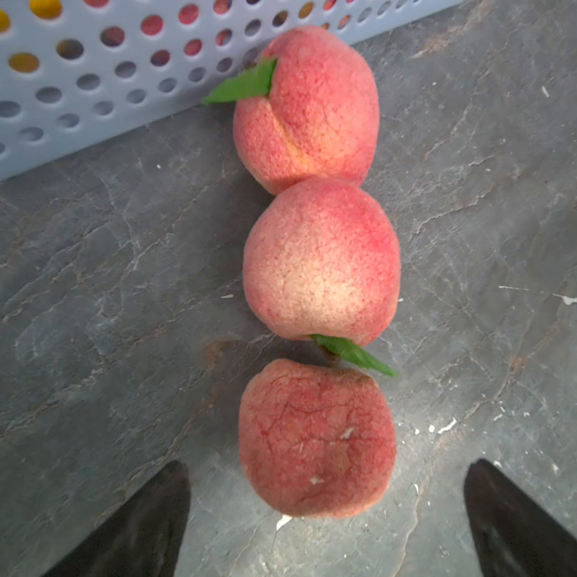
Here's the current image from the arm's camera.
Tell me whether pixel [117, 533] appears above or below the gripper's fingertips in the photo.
below
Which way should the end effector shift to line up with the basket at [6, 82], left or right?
left
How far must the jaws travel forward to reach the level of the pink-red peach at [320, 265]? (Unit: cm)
3.7 cm
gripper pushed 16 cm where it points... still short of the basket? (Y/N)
N
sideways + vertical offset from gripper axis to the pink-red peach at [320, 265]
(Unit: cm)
0.2 cm left / 4.6 cm up
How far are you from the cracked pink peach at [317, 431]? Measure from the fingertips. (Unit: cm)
2.6 cm
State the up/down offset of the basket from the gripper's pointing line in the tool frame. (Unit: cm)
9.8 cm up
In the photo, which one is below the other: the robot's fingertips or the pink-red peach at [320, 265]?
the robot's fingertips
